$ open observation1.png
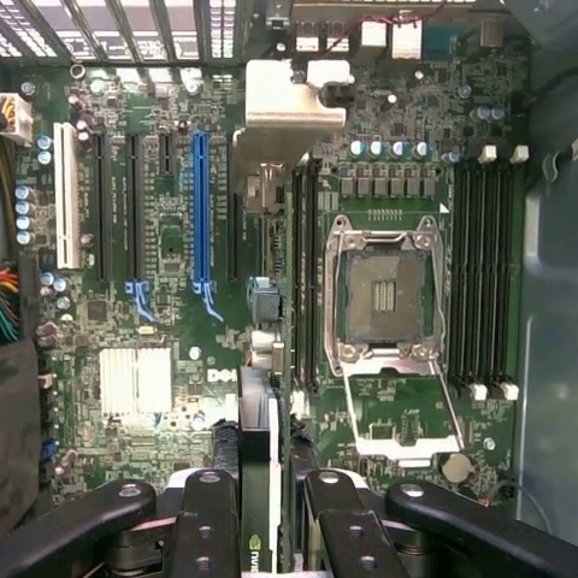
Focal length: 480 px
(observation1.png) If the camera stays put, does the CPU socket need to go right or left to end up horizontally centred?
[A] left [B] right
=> A
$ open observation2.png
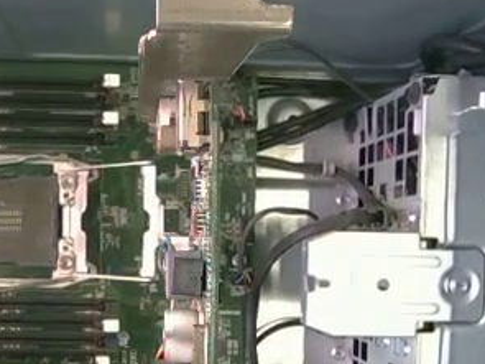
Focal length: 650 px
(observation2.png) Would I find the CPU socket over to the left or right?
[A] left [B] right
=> A
